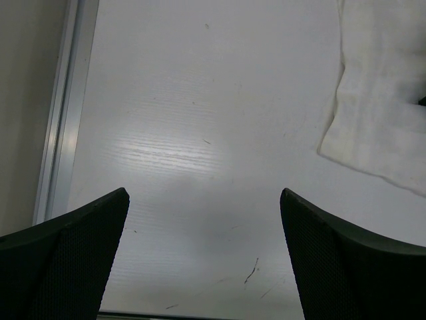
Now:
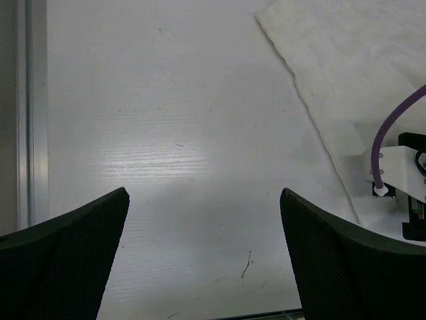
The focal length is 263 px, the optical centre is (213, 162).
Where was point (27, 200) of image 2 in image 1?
[51, 169]
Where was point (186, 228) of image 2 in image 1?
[198, 224]
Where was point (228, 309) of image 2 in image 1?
[226, 311]
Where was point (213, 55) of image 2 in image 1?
[255, 59]
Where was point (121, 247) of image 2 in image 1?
[133, 231]
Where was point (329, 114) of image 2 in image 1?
[359, 136]
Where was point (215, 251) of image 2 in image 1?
[224, 251]
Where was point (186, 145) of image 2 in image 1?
[212, 143]
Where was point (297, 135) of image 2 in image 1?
[323, 152]
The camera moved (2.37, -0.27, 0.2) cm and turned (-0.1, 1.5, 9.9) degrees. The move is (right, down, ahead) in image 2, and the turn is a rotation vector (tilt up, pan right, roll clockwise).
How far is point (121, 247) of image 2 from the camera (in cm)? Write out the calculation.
Same point in image 1: (133, 231)
Lens distortion: small
Corrected for the turn = (133, 231) rotated by (0.1, -1.5, -9.9) degrees = (139, 244)
Parallax in x = 139 − 121 = 18 px
Pixels from centre = 139 − 213 = -74 px
Depth = (focal length × move right − pixels from centre × move ahead) / parallax = (263 × 2.37 − (-74) × 0.2) / 18 = (623.31 − (-14.8)) / 18 = 638.11 / 18 = 35.5 cm
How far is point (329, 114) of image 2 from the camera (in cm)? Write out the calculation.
Same point in image 1: (359, 136)
Lens distortion: small
Corrected for the turn = (359, 136) rotated by (0.1, -1.5, -9.9) degrees = (344, 112)
Parallax in x = 344 − 329 = 15 px
Pixels from centre = 344 − 213 = 131 px
Depth = (focal length × move right − pixels from centre × move ahead) / parallax = (263 × 2.37 − 131 × 0.2) / 15 = (623.31 − 26.2) / 15 = 597.11 / 15 = 39.8 cm
